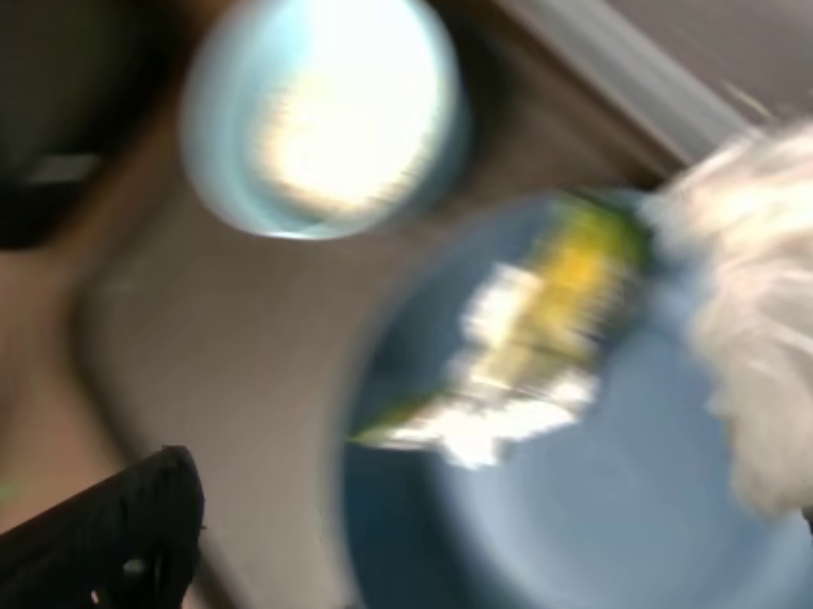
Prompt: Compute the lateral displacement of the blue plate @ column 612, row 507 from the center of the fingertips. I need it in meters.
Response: Right 0.048 meters.

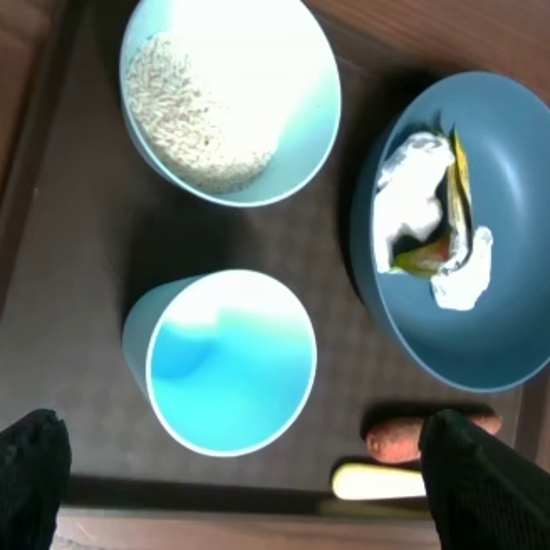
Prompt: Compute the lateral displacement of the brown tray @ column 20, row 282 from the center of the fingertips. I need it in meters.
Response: Left 0.108 meters.

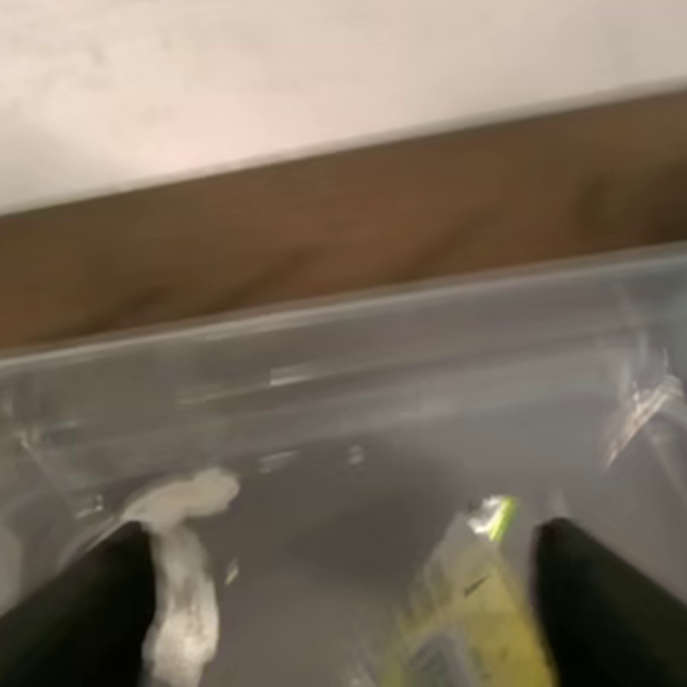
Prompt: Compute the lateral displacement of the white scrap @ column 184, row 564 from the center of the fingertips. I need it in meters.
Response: Left 0.057 meters.

